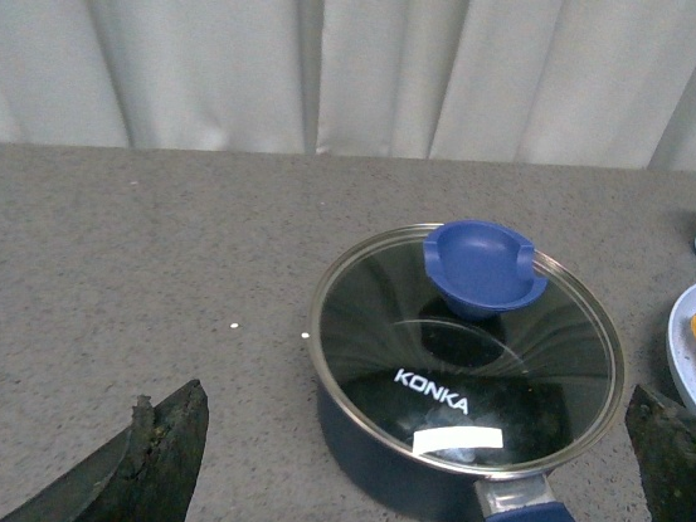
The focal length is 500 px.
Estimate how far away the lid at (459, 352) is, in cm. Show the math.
True size ≈ 16.4 cm
Edges: (311, 314), (620, 393)
Apparent size = √((620 - 311)² + (393 - 314)²) = 319 px
Depth = focal length × true size / apparent size = 500 × 16.4 / 319 = 25.7 cm
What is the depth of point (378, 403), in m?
0.232
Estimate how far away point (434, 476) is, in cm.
22.4
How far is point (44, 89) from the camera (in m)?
0.475
